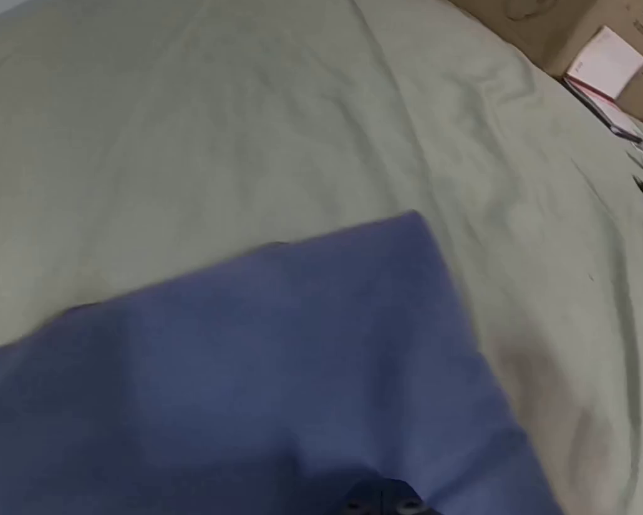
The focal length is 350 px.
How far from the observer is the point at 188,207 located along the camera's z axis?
19.1 cm

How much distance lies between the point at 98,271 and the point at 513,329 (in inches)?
8.89

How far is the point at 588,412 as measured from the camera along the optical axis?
0.508 feet

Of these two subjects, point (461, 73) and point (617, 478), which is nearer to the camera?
point (617, 478)

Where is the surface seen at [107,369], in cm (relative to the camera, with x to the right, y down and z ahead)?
(-9.1, 4.1, 12.7)

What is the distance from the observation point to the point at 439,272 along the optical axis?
0.186 m

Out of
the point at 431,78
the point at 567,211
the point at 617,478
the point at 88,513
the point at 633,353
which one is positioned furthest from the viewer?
the point at 431,78

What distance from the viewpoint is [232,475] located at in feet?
0.371

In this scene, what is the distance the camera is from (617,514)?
4.63 inches

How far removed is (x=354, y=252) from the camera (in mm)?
183

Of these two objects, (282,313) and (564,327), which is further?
(564,327)

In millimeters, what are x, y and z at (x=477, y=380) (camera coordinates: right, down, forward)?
(74, 57, 151)

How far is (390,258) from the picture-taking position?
0.606 feet

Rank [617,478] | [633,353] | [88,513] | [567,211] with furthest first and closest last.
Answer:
1. [567,211]
2. [633,353]
3. [617,478]
4. [88,513]

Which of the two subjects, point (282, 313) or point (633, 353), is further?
point (633, 353)

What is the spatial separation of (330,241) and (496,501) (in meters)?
0.151

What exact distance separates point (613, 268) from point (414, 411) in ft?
0.798

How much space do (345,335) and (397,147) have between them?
160 mm

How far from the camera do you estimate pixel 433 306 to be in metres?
0.170

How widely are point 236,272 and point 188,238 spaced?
0.125 feet

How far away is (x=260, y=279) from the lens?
16.2 centimetres

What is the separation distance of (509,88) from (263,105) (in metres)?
0.338

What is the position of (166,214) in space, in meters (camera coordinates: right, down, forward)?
(-0.085, -0.026, 0.186)
